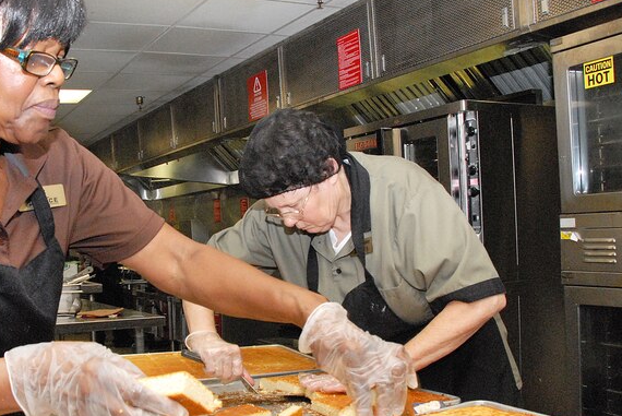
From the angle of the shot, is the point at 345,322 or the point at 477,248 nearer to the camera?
the point at 345,322

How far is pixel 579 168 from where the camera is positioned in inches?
139

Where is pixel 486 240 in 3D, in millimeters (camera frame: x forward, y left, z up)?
(4090, -981, -187)

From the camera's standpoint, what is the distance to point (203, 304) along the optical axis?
6.02 ft

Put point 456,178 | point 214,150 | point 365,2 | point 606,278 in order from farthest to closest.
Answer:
point 214,150 → point 365,2 → point 456,178 → point 606,278

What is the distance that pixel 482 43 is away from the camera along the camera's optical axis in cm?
401

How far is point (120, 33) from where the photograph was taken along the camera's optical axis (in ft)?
18.0

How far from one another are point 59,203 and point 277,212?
3.48ft

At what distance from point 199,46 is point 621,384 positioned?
13.7ft

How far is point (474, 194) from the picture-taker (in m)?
4.06

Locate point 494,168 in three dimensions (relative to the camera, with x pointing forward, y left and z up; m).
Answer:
(4.16, -1.04, 0.22)

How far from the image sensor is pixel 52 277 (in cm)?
144

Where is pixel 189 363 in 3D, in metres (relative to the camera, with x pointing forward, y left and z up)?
(2.85, 0.50, -0.63)

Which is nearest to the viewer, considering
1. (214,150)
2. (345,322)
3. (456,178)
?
(345,322)

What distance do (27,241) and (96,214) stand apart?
29 cm

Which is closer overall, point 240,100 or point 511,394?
point 511,394

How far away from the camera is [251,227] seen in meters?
2.83

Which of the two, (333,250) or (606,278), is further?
(606,278)

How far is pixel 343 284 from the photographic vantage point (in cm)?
253

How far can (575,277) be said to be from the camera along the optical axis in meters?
3.53

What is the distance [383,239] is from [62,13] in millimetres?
1367

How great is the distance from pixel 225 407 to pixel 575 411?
8.22 ft

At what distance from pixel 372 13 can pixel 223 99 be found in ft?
8.15
